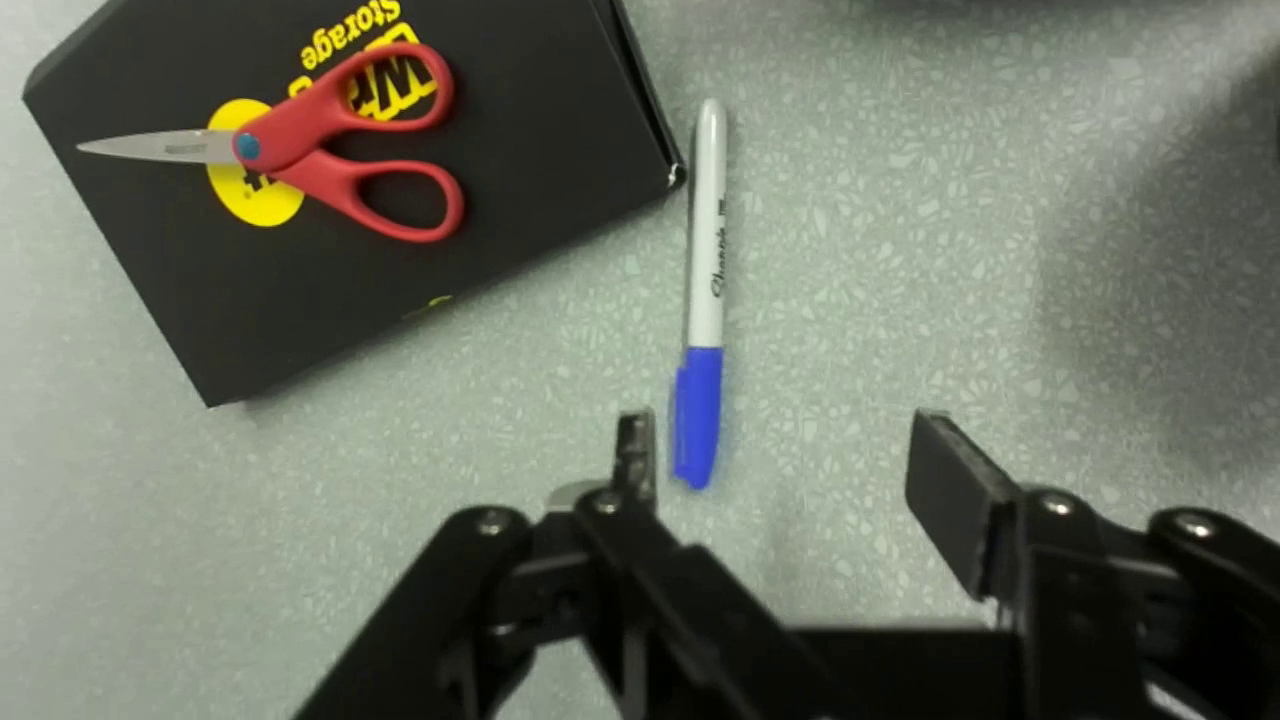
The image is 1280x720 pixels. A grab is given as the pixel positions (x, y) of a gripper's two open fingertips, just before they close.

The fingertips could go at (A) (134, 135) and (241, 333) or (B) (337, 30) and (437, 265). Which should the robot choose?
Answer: B

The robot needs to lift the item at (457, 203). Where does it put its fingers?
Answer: [[245, 87], [285, 210]]

